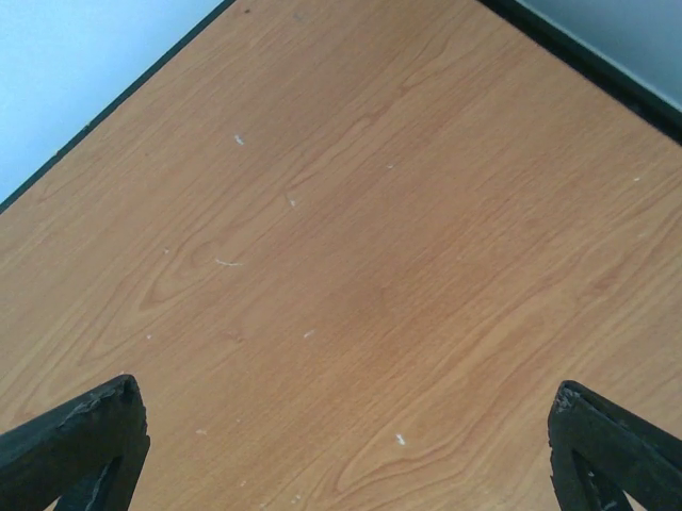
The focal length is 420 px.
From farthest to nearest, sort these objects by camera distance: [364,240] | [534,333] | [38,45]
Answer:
[38,45]
[364,240]
[534,333]

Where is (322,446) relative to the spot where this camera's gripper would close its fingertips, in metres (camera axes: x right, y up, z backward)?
(-0.013, -0.089, -0.167)

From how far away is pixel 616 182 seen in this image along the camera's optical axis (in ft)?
0.825

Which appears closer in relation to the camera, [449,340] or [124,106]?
[449,340]

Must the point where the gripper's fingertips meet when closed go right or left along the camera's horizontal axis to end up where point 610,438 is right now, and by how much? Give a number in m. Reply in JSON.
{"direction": "right", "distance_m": 0.047}

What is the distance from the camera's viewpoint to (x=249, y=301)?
0.994ft

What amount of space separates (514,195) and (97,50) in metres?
0.392

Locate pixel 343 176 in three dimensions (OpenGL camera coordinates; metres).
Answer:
(0.002, 0.057, -0.307)

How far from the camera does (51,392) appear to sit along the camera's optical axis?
13.19 inches

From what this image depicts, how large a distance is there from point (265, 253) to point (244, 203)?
1.85 inches

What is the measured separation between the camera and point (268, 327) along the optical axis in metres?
0.294

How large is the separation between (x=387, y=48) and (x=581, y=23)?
0.469 ft

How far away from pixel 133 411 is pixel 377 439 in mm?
193

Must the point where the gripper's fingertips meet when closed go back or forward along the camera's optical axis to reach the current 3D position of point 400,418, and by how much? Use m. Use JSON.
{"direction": "forward", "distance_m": 0.158}

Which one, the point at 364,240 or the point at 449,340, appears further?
the point at 364,240

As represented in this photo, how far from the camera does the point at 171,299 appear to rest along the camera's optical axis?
12.75 inches

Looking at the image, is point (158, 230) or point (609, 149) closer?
point (609, 149)

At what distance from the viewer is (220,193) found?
13.22 inches

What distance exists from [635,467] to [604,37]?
1.077ft

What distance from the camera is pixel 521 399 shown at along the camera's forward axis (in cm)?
23.7

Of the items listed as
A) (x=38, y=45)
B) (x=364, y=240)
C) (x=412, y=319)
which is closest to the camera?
(x=412, y=319)

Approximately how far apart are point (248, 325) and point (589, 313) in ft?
0.716

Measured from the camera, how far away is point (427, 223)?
27.9 centimetres

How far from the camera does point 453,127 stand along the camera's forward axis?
0.956ft

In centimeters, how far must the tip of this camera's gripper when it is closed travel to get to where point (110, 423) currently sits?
4.9

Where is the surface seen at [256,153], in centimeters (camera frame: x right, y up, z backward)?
(-6.8, 8.0, -33.5)

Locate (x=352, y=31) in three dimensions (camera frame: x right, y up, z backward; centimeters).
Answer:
(0.9, 18.2, -33.9)
